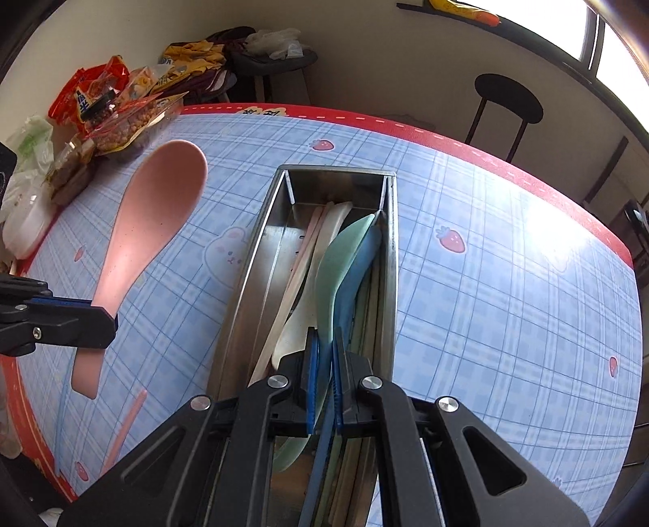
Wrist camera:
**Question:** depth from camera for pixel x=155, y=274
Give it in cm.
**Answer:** 20.4 cm.

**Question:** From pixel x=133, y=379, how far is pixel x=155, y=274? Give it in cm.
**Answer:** 10.3 cm.

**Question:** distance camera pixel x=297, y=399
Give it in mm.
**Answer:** 76 mm.

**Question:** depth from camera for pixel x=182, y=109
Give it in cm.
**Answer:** 38.2 cm.

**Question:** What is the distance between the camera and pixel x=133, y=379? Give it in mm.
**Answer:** 155 mm.

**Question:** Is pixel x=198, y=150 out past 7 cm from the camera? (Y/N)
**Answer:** Y.

